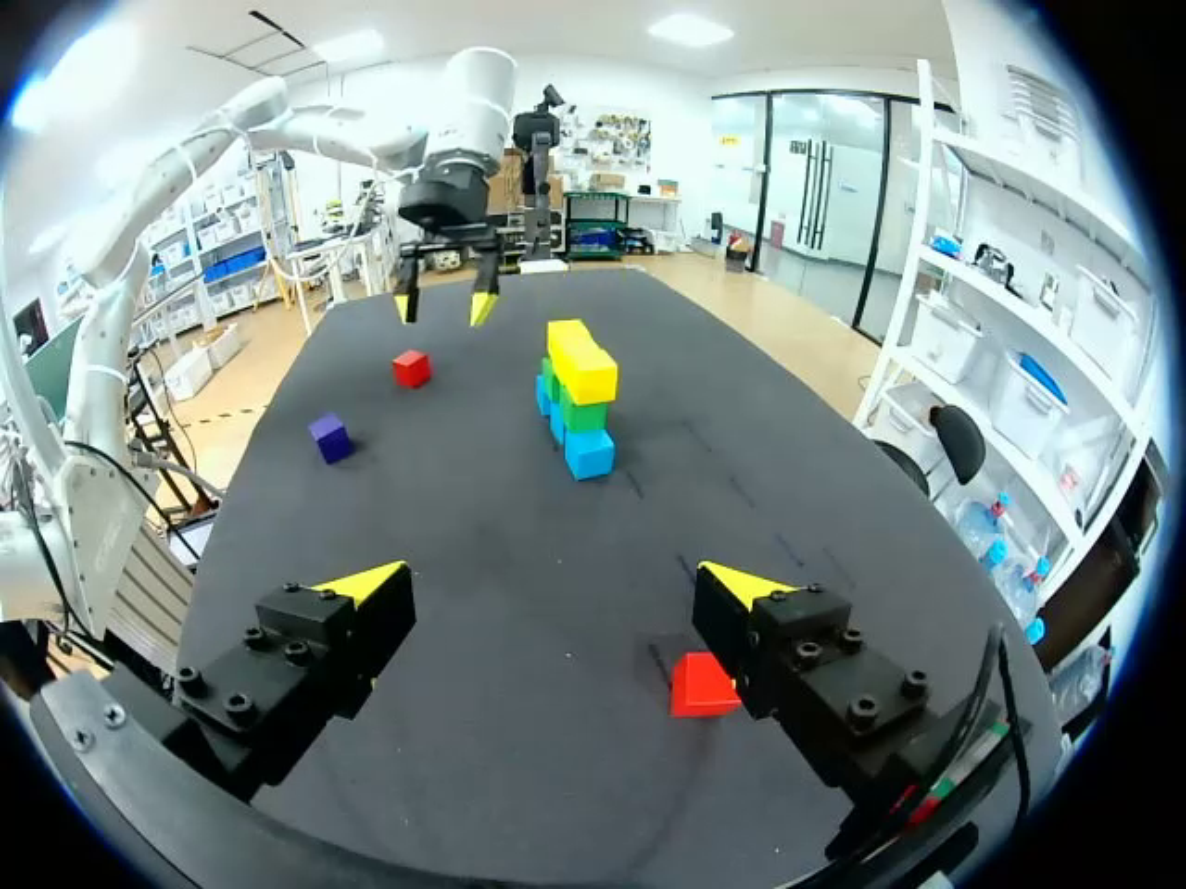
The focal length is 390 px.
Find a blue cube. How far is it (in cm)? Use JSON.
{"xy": [586, 449], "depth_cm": 29.6}
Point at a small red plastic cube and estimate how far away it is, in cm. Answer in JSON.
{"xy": [701, 686], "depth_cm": 15.3}
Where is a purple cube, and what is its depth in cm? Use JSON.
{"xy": [327, 430], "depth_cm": 30.4}
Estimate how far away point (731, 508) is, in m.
0.285
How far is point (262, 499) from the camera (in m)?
0.272
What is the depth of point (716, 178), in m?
4.063
